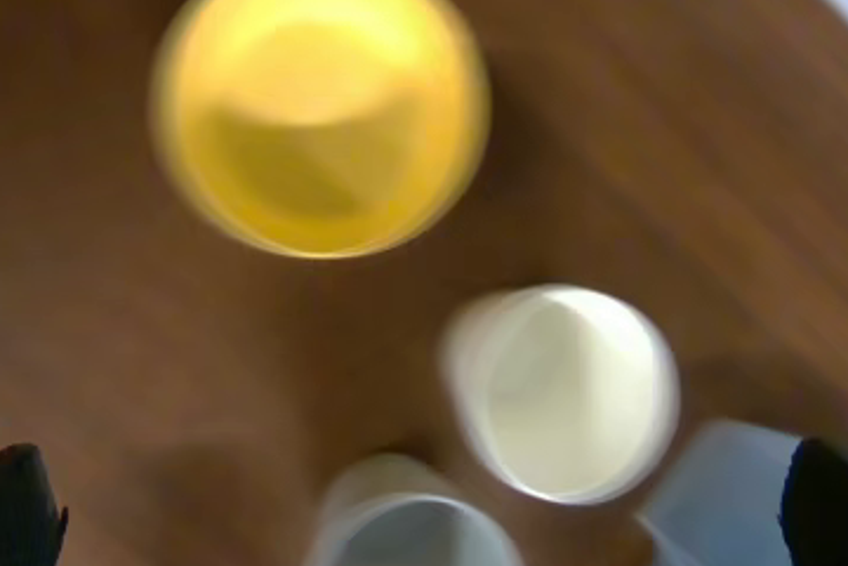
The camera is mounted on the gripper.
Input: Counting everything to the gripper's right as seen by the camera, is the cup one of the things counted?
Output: Yes
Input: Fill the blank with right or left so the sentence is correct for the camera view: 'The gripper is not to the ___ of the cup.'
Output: Right
